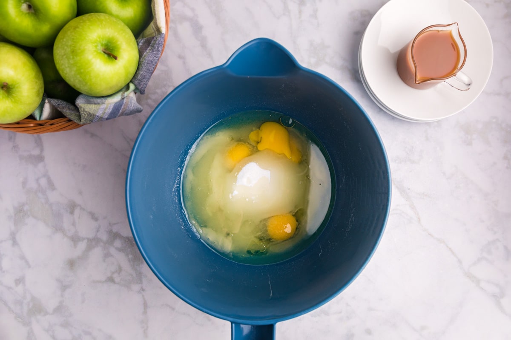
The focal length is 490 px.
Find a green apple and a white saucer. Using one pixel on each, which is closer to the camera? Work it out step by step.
Green apple: pixel (96, 54), depth: about 45.1 cm
White saucer: pixel (380, 103), depth: about 54.6 cm
Compare the depths: 45.1 < 54.6
Closer: green apple
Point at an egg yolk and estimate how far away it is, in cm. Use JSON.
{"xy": [275, 140], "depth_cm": 56.1}
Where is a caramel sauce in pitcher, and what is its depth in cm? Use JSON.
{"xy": [429, 58], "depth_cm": 53.8}
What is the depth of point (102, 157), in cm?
56.0
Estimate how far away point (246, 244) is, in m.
0.56
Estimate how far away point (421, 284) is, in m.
0.57
